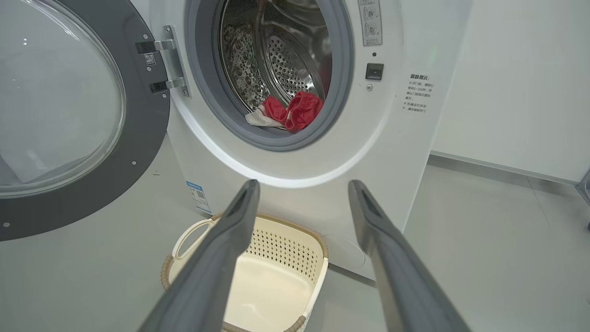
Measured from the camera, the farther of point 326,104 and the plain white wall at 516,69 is the plain white wall at 516,69.
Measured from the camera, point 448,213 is 72.4 centimetres away.
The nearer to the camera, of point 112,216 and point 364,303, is point 364,303.
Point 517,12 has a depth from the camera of 58.6 centimetres.
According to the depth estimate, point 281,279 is 54.5 centimetres from the camera.
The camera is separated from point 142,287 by 52.8 centimetres.
